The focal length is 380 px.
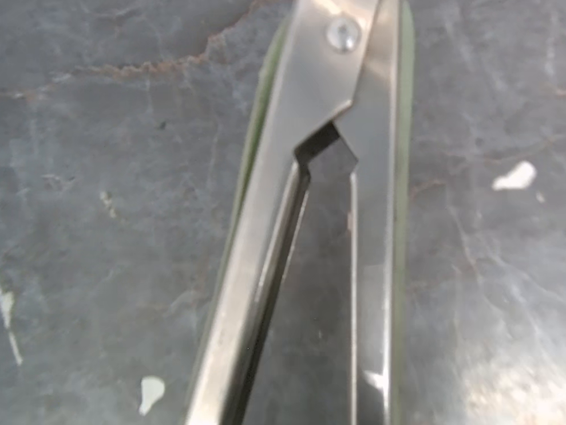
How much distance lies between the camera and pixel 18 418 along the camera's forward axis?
4.98 inches

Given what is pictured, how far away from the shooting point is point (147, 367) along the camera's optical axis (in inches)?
4.63

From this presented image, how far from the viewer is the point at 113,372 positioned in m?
0.12

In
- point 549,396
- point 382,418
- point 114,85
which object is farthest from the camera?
point 114,85

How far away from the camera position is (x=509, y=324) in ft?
0.31

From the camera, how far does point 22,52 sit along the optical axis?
124 mm

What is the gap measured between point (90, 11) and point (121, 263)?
2.48 inches

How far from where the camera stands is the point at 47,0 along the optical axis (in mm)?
122

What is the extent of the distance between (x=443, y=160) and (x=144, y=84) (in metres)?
0.08

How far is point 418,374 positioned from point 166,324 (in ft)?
0.24

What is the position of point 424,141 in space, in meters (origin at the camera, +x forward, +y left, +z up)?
(0.100, -0.038, 0.018)

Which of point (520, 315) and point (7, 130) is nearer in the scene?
point (520, 315)

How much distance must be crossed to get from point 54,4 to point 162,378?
9.8cm

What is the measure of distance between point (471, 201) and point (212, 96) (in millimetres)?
75

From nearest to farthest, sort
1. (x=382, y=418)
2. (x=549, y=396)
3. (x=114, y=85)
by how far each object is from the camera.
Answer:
(x=382, y=418) < (x=549, y=396) < (x=114, y=85)

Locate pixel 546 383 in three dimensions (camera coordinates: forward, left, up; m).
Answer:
(0.092, -0.074, -0.045)

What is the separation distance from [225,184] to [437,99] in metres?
0.06

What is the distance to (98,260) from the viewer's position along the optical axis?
12.0 cm

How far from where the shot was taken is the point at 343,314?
10.5 centimetres

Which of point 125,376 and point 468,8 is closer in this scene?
point 468,8

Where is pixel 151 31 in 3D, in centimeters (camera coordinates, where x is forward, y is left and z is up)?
(11.6, 3.2, 4.4)

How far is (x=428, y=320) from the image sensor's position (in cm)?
9.9
